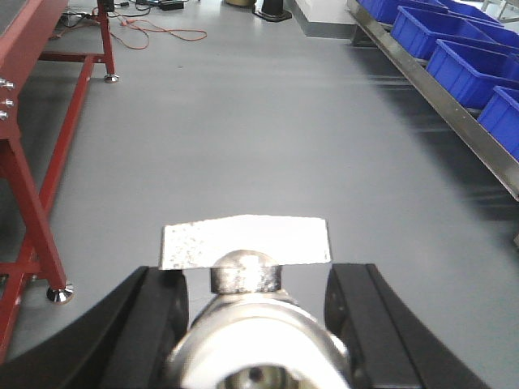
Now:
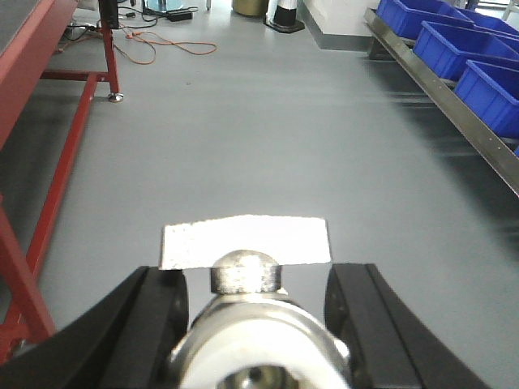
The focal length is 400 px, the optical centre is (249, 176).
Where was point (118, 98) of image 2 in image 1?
[114, 79]
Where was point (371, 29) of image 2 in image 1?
[354, 17]
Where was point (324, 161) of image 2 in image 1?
[308, 136]
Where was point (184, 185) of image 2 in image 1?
[177, 156]
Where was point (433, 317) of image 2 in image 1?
[403, 267]
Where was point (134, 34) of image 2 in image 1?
[128, 22]
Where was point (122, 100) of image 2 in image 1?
[117, 80]
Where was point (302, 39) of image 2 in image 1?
[289, 27]
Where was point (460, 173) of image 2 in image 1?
[434, 146]
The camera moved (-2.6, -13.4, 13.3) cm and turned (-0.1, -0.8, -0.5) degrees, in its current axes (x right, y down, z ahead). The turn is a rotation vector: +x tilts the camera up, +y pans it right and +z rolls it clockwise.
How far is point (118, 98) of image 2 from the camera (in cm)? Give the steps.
Same point in image 1: (114, 79)
Lens distortion: small
With the camera's turn undone = (114, 79) rotated by (0.1, 0.8, 0.5) degrees = (121, 78)
Disparity in y = 78 - 98 = -20 px
Pixels from centre = 78 - 176 = -98 px
Depth = (focal length * move down - pixels from centre * move ahead) / disparity = (400 * (-13.4) - (-98) * 13.3) / (-20) = (-5360 - (-1303.4)) / (-20) = -4056.6 / (-20) = 202.8 cm
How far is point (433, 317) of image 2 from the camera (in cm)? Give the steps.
Same point in image 1: (403, 267)
Lens distortion: small
With the camera's turn undone = (403, 267) rotated by (0.1, 0.8, 0.5) degrees = (409, 268)
Disparity in y = 268 - 317 = -49 px
Pixels from centre = 268 - 176 = 92 px
Depth = (focal length * move down - pixels from centre * move ahead) / disparity = (400 * (-13.4) - 92 * 13.3) / (-49) = (-5360 - 1223.6) / (-49) = -6583.6 / (-49) = 134.4 cm
